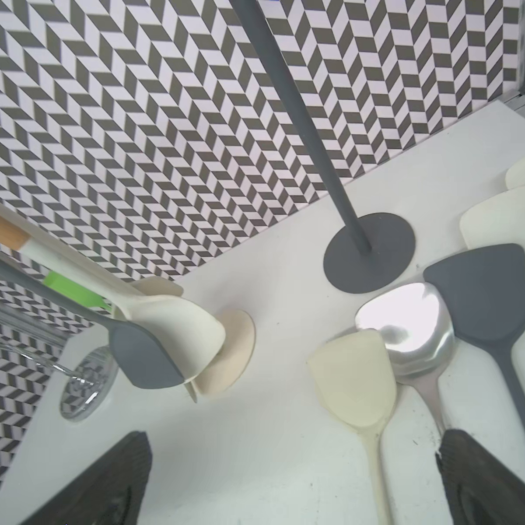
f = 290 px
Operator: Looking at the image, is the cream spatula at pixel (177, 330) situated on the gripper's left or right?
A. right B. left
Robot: B
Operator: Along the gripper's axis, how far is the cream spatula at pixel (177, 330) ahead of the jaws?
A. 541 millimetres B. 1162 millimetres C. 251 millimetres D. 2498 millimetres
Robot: C
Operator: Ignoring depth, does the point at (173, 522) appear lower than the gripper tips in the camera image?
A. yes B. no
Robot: A
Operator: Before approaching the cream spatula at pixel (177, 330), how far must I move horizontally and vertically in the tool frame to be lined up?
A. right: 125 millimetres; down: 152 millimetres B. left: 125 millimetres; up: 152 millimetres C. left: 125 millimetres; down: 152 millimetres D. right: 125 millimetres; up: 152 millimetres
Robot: C
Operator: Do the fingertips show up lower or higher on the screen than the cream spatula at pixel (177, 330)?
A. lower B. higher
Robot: A
